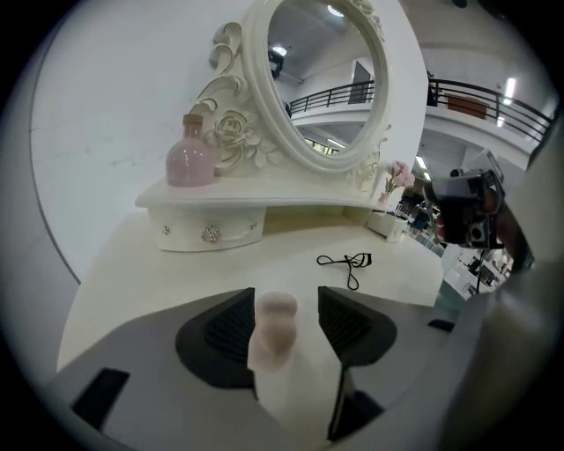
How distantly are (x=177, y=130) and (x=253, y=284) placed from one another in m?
0.253

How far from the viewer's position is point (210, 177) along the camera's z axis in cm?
19.5

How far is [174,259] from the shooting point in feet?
0.536

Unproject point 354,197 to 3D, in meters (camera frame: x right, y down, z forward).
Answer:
(0.229, -0.090, 0.401)

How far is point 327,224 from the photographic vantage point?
0.397 meters

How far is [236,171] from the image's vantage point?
0.259 meters

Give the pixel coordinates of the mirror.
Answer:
(317, 79)

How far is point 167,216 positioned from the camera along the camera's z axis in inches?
5.60

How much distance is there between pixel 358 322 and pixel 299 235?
254mm

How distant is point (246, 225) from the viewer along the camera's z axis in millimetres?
205

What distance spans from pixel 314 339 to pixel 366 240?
328mm

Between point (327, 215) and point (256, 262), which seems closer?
point (256, 262)

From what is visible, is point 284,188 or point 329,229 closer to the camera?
point 284,188

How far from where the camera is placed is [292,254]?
24.0cm

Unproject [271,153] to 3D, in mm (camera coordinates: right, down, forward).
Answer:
(-28, -161, 277)

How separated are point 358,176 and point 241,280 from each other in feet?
1.671

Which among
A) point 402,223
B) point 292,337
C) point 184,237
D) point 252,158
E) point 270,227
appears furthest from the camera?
point 402,223

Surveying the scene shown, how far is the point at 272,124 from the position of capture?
0.770ft
